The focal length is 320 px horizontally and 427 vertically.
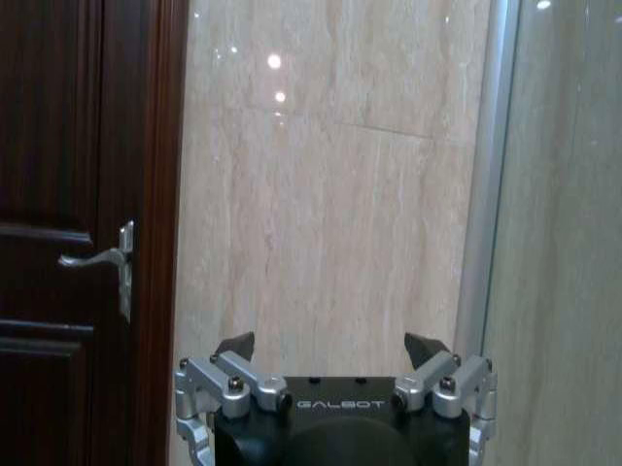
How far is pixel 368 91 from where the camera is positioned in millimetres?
528

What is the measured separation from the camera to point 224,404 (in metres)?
0.121

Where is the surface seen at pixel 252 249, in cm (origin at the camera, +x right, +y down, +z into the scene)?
(-10.2, 1.3, 53.2)

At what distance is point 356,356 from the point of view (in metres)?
0.565

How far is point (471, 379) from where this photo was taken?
13.5cm

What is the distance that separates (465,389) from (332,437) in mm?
59

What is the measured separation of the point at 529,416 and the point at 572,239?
262 mm

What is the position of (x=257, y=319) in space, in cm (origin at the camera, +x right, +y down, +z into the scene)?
(-9.6, 10.5, 54.3)

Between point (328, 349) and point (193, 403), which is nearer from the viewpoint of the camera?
point (193, 403)

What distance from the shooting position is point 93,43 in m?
0.573

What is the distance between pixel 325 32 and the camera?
0.515 metres

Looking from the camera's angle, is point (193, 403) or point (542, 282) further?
point (542, 282)

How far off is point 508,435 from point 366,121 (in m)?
0.524

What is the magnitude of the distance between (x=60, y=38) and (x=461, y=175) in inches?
29.32

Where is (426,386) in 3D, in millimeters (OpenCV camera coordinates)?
(48, 47, 132)

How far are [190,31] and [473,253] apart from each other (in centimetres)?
54.7

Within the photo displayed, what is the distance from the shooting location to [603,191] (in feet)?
1.847

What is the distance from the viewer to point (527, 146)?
54.5cm

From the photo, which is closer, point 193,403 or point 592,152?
point 193,403

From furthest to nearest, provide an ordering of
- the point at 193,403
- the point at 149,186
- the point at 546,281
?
the point at 546,281, the point at 149,186, the point at 193,403

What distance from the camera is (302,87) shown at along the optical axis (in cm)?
51.8

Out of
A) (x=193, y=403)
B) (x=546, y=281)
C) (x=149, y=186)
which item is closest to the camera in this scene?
(x=193, y=403)

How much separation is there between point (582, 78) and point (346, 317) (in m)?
0.515
